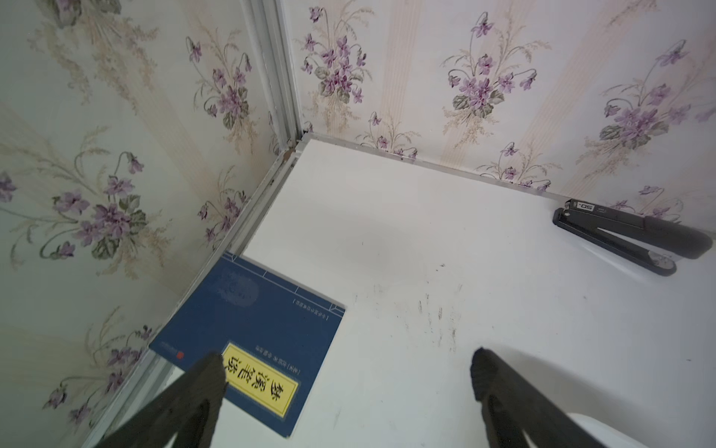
Swiping the black stapler away from the gripper: right or left, from the camera's view?
(A) left
(B) right
B
If the black stapler were nudged away from the picture's centre line, which way would it travel, left or right?
(A) left
(B) right
B
